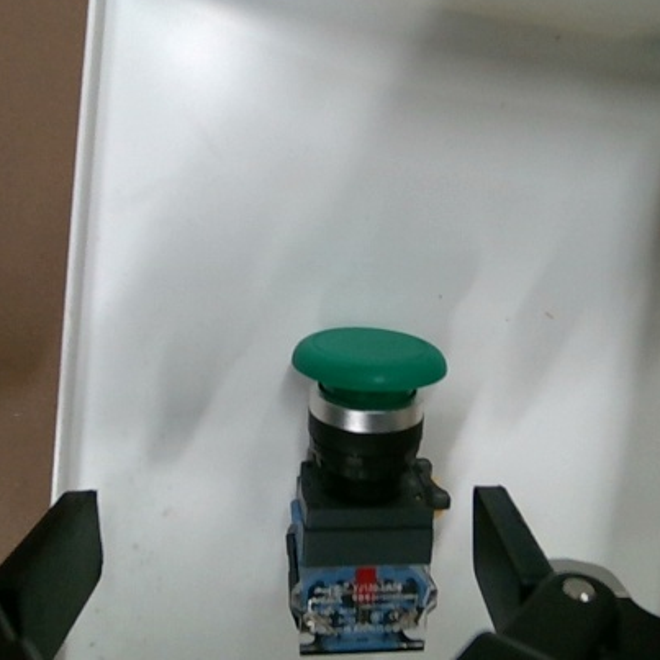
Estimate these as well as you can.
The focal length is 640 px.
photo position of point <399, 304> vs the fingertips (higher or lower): higher
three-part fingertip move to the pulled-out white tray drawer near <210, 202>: left by 2.1 cm, then up by 7.7 cm, then forward by 1.6 cm
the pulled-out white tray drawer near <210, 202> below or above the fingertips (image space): above
